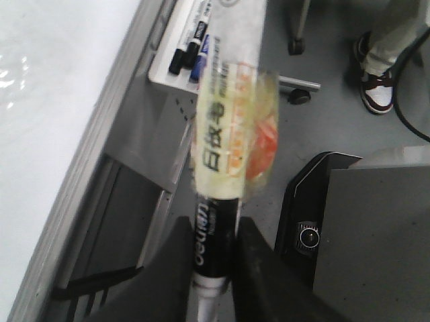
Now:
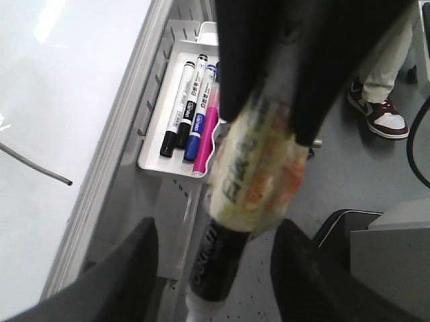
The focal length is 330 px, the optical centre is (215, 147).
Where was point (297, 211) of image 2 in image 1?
[286, 150]
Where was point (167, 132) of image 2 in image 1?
[177, 50]
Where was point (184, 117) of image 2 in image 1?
[194, 36]
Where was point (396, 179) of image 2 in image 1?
[382, 130]
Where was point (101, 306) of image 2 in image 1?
on the gripper
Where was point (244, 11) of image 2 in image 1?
moved
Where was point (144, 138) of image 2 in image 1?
[155, 53]
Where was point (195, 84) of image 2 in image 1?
[208, 4]
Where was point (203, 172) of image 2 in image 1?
hidden
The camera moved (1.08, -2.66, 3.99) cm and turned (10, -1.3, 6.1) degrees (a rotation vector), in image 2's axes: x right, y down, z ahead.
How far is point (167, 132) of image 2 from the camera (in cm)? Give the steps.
In image 1: (177, 50)
Lens distortion: small
Without the rotation = (177, 50) rotated by (-10, 1.3, -6.1) degrees = (179, 114)
Shift in y = 114 - 132 = -18 px
Pixels from centre = 114 - 147 = -33 px
Depth = (focal length × move down - pixels from centre × move ahead) / shift = (330 × (-2.66) - (-33) × 3.99) / (-18) = (-877.8 - (-131.67)) / (-18) = -746.13 / (-18) = 41.5 cm
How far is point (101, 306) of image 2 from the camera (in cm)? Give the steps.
In image 1: it moves with the camera, so can't triangulate
Depth by eye ≈ 6.4 cm
